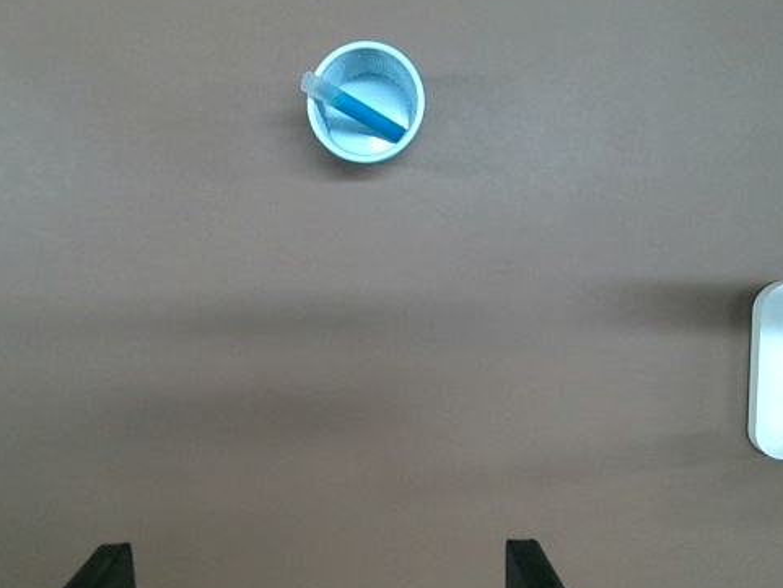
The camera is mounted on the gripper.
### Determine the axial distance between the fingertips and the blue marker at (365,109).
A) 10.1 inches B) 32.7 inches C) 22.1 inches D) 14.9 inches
D)

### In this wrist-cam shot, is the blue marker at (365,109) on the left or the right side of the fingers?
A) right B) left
A)

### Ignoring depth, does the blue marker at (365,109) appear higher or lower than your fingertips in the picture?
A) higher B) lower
A)

